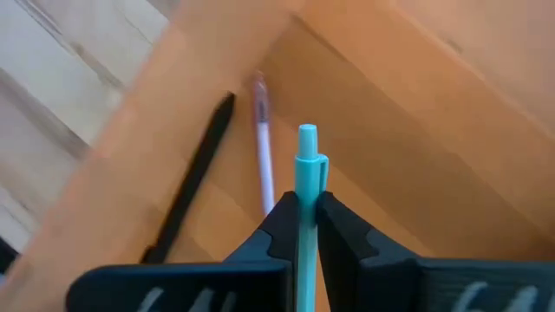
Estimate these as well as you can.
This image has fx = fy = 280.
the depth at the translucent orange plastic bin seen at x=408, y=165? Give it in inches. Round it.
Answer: Approx. 6 in.
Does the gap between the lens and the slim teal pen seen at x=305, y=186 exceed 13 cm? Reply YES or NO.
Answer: NO.
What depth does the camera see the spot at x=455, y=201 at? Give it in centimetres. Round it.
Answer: Approx. 14 cm.
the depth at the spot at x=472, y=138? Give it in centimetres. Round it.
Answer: Approx. 14 cm.
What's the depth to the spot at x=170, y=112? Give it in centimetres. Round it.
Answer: Approx. 16 cm.
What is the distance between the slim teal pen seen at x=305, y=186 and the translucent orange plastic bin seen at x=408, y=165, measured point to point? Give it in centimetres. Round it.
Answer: Approx. 7 cm.
